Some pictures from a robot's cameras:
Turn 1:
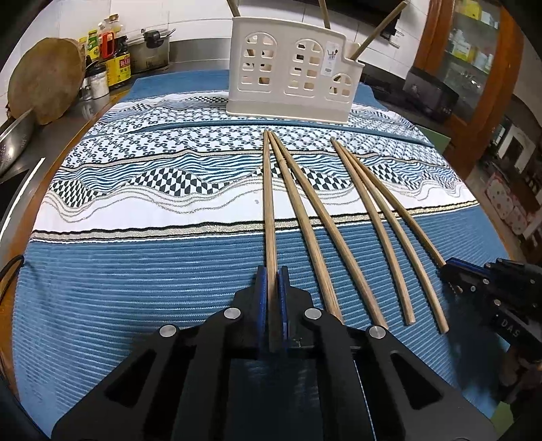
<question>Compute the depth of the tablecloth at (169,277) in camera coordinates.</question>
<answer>roughly 119 mm</answer>
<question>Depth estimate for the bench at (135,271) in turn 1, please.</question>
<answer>roughly 116 mm</answer>
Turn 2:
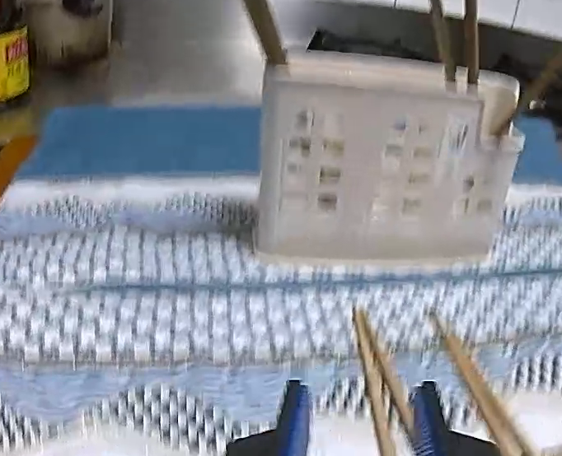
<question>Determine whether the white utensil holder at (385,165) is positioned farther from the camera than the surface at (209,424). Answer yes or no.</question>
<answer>yes</answer>
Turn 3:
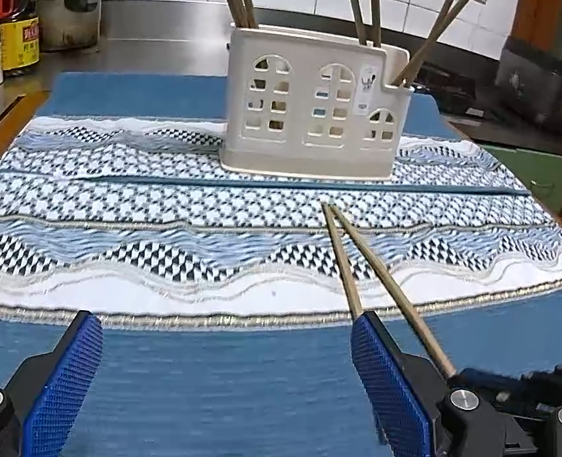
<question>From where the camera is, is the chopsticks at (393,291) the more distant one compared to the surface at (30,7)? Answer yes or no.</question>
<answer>no</answer>
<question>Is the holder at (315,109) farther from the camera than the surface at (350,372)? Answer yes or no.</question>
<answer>yes</answer>
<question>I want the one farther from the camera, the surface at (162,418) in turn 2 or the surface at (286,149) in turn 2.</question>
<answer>the surface at (286,149) in turn 2</answer>
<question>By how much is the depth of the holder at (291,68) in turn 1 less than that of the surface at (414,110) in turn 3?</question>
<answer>464 mm</answer>
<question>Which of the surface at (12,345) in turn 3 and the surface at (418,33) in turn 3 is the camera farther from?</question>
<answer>the surface at (418,33) in turn 3</answer>
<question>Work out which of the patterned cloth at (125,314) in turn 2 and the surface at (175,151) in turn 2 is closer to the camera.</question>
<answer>the patterned cloth at (125,314) in turn 2</answer>
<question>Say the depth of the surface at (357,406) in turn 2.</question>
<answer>roughly 274 mm</answer>
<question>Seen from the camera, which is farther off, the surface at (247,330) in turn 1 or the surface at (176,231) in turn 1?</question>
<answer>the surface at (176,231) in turn 1</answer>
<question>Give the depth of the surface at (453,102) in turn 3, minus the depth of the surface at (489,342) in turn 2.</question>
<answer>675 mm</answer>
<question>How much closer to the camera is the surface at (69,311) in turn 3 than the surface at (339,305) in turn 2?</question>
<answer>118 mm</answer>
